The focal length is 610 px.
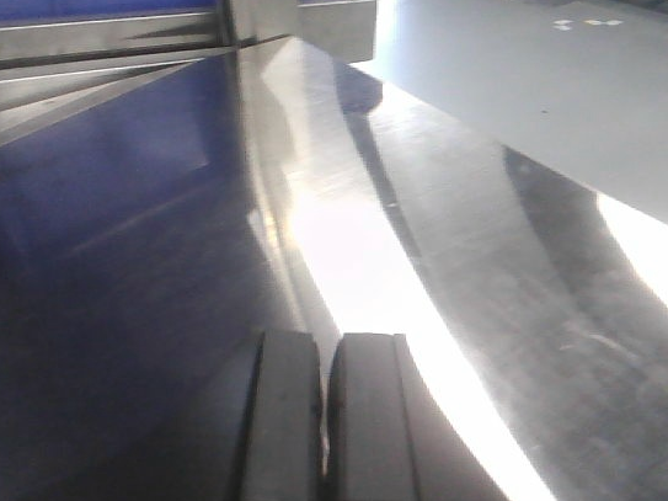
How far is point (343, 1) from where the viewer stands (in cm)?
68.2

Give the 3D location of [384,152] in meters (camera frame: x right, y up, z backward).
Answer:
(0.035, 0.069, -0.422)

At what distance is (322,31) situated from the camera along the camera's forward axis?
2.257ft

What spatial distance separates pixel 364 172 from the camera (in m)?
0.40

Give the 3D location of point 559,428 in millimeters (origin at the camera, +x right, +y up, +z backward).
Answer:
(85, -68, -237)

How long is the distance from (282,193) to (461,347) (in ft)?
0.53

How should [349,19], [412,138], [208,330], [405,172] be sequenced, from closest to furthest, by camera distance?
[208,330], [405,172], [412,138], [349,19]

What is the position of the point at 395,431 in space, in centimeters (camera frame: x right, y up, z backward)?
(0.8, -2.4, -8.2)

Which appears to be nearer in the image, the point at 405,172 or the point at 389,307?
the point at 389,307

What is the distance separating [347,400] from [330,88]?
0.47m

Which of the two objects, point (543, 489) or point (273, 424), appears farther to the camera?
point (543, 489)

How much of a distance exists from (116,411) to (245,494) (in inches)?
7.95

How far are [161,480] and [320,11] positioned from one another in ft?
2.21

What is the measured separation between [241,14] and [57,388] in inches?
17.67

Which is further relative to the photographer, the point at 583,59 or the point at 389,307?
the point at 583,59

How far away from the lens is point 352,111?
482 mm

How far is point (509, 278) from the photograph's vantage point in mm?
307

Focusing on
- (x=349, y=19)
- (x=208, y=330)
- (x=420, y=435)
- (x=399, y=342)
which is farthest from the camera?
(x=349, y=19)

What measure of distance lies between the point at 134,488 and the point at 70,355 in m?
0.23

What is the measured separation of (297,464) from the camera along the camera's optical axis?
76 mm

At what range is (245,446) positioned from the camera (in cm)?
7.7

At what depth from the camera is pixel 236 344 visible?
0.927 feet

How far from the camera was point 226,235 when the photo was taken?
0.35 meters
